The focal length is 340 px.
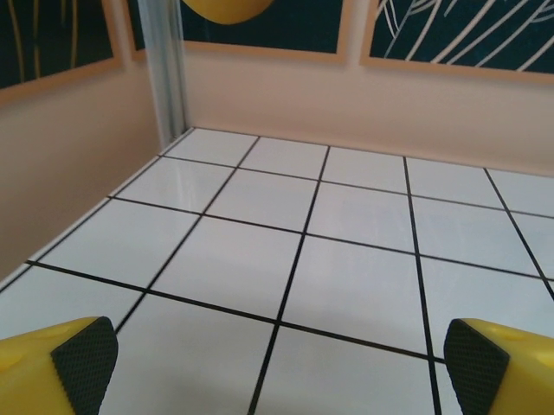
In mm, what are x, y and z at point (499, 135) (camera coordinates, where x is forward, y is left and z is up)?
(442, -292, 97)

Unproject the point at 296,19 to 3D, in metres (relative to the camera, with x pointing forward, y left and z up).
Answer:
(0.429, -0.027, 0.240)

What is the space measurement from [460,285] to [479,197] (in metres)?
0.155

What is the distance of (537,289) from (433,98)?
269mm

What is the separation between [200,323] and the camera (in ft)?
0.756

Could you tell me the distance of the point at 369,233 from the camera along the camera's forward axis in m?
0.319

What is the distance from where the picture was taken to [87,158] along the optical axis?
370 mm

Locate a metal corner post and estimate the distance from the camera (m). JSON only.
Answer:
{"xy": [163, 69], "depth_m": 0.467}

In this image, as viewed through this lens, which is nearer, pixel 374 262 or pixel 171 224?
pixel 374 262

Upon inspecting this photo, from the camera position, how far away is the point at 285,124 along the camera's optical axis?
506 mm

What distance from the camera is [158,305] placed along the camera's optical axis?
241mm

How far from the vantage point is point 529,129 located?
430 mm

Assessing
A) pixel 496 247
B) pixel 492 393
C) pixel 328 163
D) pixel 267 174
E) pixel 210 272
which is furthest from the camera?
pixel 328 163

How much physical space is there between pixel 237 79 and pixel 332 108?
14.2 centimetres

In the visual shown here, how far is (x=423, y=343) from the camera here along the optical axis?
0.734 feet

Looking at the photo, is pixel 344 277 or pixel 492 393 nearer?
pixel 492 393

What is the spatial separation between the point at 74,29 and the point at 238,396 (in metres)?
0.369

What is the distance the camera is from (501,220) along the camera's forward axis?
0.342 meters
